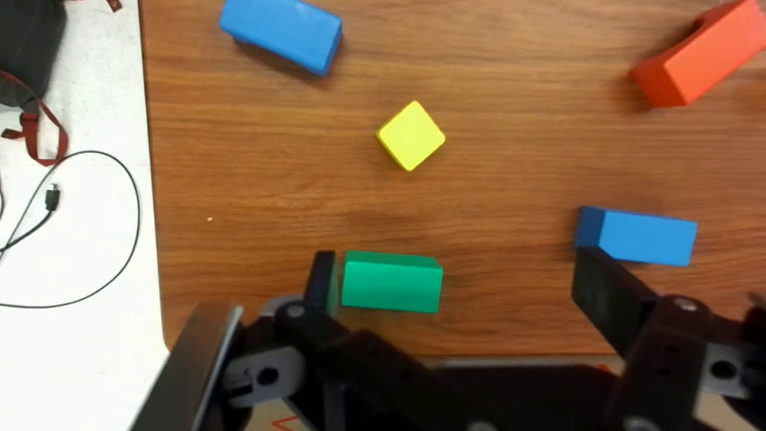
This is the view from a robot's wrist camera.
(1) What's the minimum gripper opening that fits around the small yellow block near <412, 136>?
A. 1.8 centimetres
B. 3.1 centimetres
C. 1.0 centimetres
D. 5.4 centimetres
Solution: B
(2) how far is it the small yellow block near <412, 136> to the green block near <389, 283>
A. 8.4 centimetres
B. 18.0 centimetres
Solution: A
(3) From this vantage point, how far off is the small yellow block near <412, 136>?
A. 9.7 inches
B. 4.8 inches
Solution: A
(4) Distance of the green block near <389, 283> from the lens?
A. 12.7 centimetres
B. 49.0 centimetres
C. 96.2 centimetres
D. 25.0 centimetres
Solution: D
